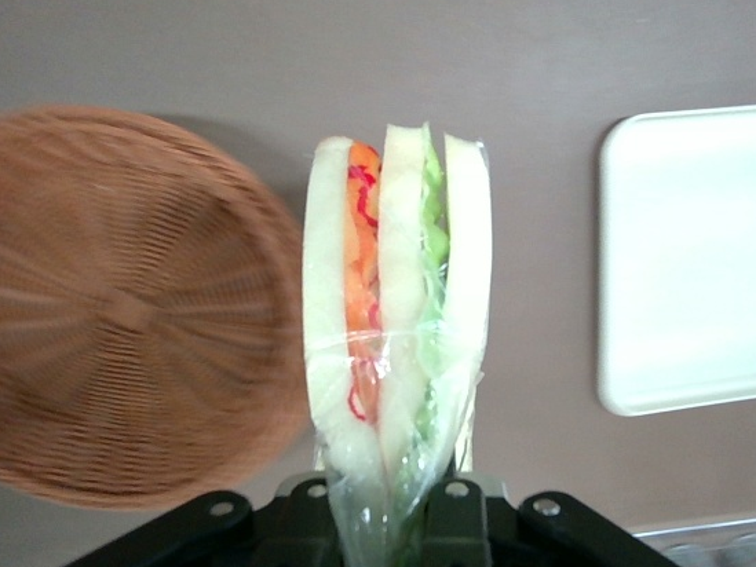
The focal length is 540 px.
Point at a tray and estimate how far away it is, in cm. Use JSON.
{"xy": [742, 256], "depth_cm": 46.6}
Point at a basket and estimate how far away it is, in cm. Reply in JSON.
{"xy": [123, 308], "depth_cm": 39.9}
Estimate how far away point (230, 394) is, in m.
0.424
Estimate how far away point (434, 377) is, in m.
0.128
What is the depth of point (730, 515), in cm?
54.6
